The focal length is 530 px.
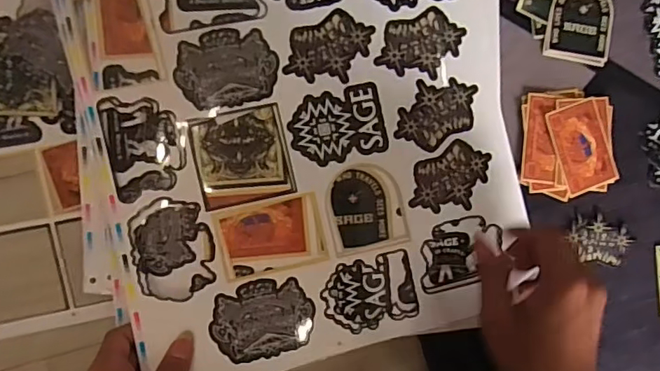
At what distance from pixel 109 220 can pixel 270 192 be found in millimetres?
124

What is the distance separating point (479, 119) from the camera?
17.49 inches

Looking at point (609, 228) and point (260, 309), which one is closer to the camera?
point (260, 309)

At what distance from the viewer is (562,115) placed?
477 millimetres

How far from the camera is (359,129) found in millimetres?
438

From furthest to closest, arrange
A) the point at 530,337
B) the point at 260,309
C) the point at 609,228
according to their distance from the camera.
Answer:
the point at 609,228 → the point at 260,309 → the point at 530,337

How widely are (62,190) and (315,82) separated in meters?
0.227

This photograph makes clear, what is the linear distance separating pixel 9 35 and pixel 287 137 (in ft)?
0.784

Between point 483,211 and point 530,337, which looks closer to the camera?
point 530,337

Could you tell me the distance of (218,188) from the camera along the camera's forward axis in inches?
16.86

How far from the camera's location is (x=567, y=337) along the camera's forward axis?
0.326 meters

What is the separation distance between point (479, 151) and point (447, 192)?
0.146 ft

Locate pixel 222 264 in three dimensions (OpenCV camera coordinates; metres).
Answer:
(-0.084, 0.063, 0.421)

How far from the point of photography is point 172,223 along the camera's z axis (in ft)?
1.397

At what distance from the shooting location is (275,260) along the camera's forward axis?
42.9cm

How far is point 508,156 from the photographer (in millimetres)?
444

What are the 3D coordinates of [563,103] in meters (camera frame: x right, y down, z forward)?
(0.213, -0.074, 0.478)

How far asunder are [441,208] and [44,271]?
0.332 meters

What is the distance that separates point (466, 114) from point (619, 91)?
0.163 metres

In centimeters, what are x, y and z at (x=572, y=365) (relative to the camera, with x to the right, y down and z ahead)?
(15.8, 11.7, 32.6)

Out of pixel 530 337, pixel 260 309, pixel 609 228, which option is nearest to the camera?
pixel 530 337

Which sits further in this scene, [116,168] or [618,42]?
[618,42]

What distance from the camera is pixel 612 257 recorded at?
0.476m
